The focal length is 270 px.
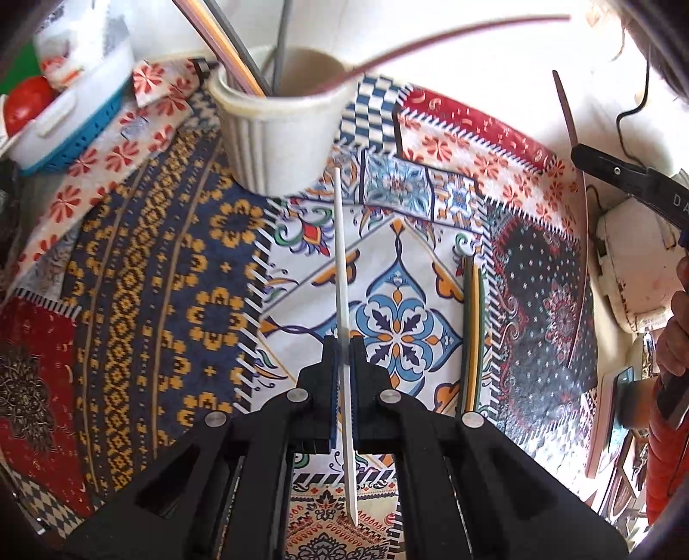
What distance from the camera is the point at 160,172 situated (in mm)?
178

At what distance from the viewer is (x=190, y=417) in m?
0.135

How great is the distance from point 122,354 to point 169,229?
0.100 meters

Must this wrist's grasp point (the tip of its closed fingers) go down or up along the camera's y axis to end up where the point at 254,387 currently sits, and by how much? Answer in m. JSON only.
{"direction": "down", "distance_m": 0.036}

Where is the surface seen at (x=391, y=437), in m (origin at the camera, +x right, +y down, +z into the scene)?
(0.013, 0.045, 0.063)

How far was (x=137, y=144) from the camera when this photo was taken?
17.7cm

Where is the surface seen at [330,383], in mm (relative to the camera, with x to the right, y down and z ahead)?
(-5, 35, 83)

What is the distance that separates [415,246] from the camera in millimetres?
213

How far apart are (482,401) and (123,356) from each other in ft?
0.935

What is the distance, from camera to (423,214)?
22.6 centimetres

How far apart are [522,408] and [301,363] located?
218 millimetres

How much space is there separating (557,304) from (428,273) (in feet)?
0.649

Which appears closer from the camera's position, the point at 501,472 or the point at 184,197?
the point at 501,472

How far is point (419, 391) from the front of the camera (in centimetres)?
17.8

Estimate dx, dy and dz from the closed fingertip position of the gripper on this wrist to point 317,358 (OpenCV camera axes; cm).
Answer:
(-1.8, 1.9, 3.8)

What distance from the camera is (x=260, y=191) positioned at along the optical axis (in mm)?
187

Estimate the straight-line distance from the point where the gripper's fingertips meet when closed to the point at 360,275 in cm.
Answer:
7.3

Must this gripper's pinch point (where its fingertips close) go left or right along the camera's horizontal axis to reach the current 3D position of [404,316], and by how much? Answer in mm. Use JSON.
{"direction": "right", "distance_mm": 45}

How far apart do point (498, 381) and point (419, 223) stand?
16.1cm

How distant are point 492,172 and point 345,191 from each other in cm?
20.6

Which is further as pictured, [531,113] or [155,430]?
[531,113]

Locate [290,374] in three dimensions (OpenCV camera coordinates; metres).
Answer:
(-0.035, 0.063, 0.162)

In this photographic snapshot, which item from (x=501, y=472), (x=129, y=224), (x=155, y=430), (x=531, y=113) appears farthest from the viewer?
(x=531, y=113)

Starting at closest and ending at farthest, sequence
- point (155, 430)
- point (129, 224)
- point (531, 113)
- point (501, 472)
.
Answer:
point (501, 472)
point (155, 430)
point (129, 224)
point (531, 113)

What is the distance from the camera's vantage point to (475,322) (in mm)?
200

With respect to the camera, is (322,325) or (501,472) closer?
(501,472)

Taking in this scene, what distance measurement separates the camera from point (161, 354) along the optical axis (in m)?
0.142
